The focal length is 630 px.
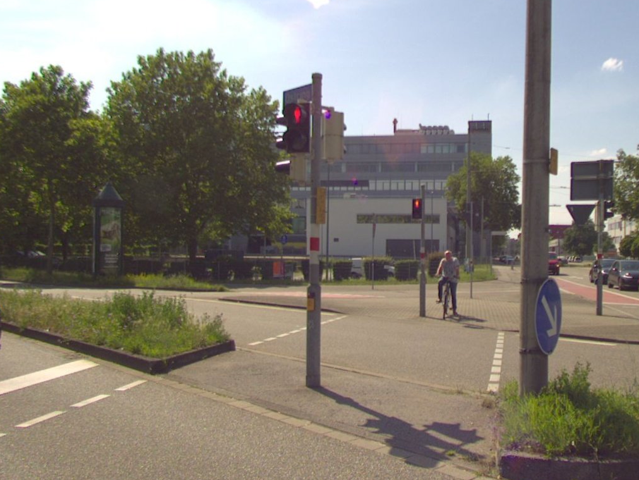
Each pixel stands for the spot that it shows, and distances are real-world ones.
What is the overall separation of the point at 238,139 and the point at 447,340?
36777 millimetres

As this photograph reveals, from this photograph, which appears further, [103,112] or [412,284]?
[103,112]

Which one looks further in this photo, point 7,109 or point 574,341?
point 7,109

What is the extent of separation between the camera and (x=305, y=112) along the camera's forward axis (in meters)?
6.88

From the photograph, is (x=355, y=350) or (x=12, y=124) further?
(x=12, y=124)

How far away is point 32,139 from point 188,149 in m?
8.79

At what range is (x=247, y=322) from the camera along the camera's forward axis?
15.1m

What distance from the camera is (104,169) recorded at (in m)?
44.8

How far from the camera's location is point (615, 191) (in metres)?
17.2

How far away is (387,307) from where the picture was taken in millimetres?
20142

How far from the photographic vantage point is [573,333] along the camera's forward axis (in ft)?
41.6

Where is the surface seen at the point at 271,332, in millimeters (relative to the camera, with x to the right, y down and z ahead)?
(-940, 1792, 12660)

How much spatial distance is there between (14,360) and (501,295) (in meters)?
22.0

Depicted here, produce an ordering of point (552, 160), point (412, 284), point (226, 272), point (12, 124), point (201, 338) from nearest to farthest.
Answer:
point (552, 160) < point (201, 338) < point (412, 284) < point (12, 124) < point (226, 272)

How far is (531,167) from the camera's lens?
4828 mm

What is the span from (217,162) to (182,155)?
4366mm

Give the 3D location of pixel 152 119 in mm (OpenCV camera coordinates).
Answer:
(-11725, -8250, 46107)

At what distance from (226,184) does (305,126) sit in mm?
38416

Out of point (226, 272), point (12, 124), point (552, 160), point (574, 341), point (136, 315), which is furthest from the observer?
point (226, 272)

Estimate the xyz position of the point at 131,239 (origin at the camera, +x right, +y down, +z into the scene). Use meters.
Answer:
(-14.02, -0.04, 49.07)

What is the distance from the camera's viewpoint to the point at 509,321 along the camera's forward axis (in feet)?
51.6

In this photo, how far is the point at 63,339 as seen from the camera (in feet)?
31.6

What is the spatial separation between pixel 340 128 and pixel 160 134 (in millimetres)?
38892
